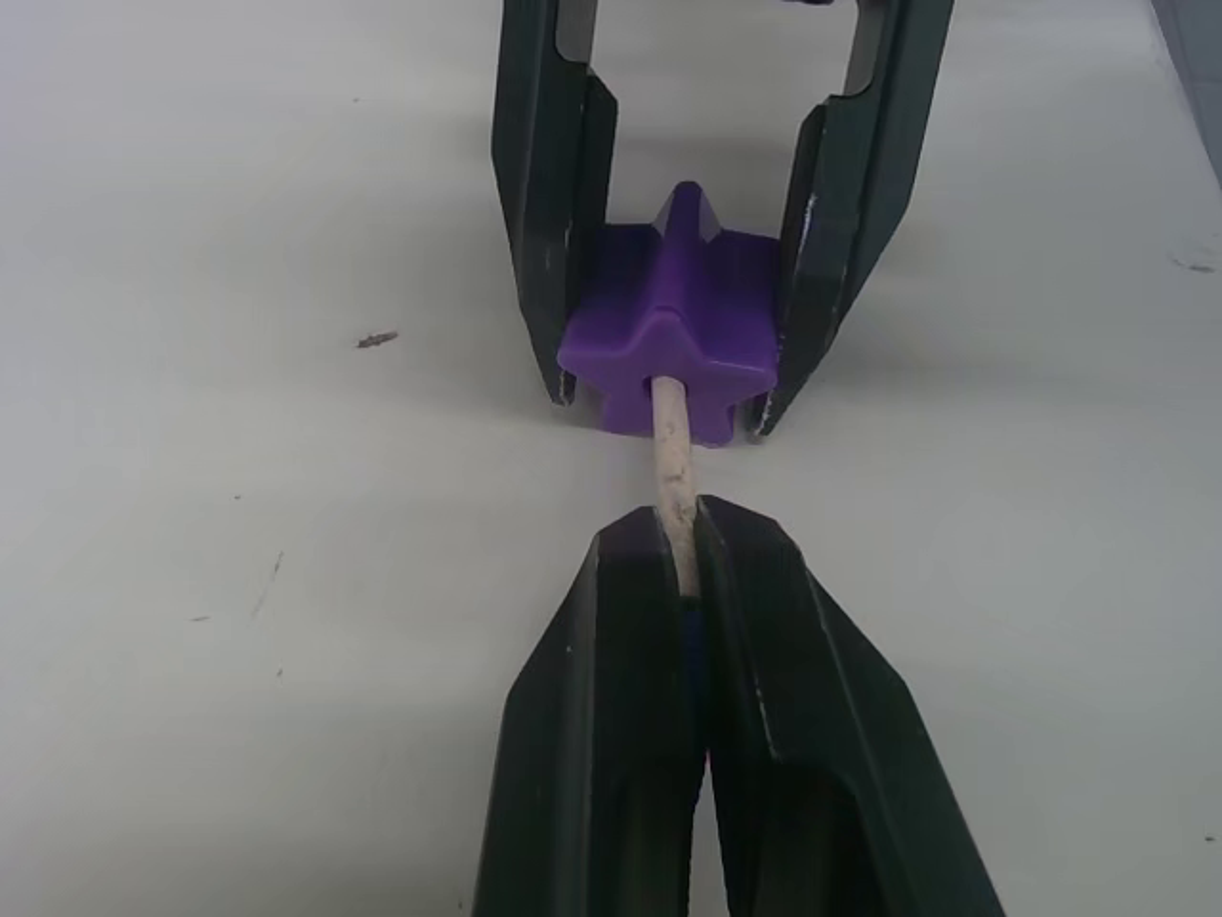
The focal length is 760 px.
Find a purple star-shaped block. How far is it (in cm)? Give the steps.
Location: (680, 291)
Edge pixels: (583, 298), (774, 323)
Span in pixels = √((774 − 583)² + (323 − 298)²) = 193 px
True span ≈ 2.9 cm
Distance from the camera = focal length × true span / span in pixels = 760 × 2.9 / 193 = 11.4 cm
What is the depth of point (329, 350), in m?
0.13
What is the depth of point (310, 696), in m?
0.10
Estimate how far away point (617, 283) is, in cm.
11.5
